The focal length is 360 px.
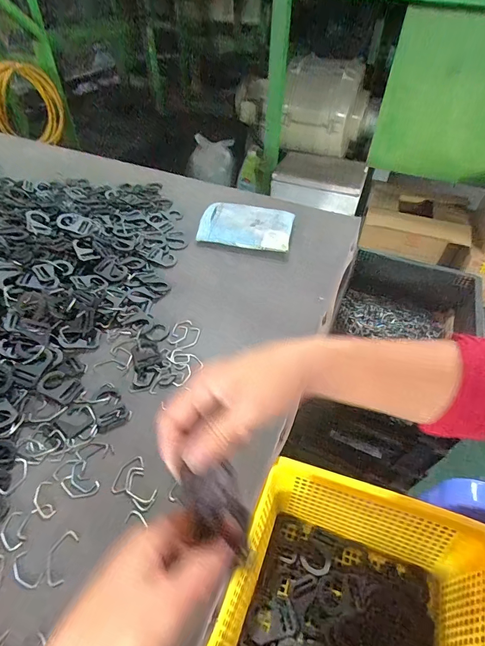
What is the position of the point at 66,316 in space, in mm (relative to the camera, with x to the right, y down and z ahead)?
(-234, -8, 483)

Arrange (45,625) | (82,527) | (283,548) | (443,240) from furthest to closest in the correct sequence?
(443,240), (283,548), (82,527), (45,625)

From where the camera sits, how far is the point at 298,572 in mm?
415

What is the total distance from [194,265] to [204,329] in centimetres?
14.9

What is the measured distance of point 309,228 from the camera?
27.46 inches

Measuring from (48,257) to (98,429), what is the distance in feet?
0.935

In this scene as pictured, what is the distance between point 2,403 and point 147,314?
0.664 feet

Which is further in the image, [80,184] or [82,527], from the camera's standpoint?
[80,184]

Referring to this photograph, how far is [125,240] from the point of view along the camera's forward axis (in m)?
0.626

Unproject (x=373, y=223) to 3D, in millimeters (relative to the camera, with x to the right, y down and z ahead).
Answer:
(555, -421, 1533)

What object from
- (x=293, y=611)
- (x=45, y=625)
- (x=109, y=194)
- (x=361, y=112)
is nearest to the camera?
(x=45, y=625)

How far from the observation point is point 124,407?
414 mm

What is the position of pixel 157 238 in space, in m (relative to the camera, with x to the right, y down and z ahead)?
(-0.152, -0.152, 0.652)

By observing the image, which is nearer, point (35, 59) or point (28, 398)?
point (28, 398)

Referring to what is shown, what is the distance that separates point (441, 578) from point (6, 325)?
0.583 metres

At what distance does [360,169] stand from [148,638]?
2269 mm

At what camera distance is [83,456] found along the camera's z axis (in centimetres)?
37.7

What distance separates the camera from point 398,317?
2.396ft

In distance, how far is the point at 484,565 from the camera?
0.347 m

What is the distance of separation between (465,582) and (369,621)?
10.6 cm

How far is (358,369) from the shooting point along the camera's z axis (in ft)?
0.908

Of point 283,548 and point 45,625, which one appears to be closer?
point 45,625

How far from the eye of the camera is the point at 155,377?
44.7 cm
